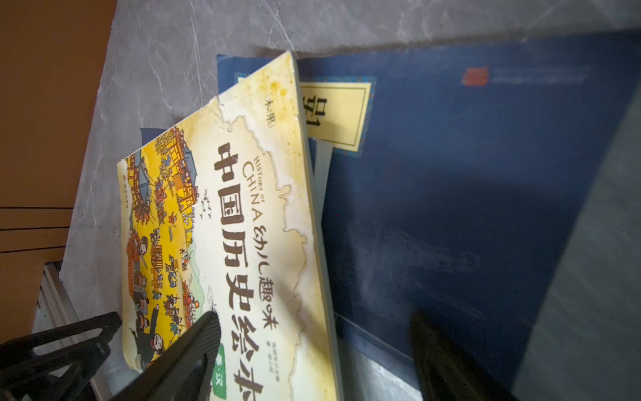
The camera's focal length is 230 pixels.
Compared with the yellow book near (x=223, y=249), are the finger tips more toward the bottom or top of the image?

Bottom

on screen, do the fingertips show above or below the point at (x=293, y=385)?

Above

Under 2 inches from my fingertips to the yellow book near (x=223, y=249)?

Nope

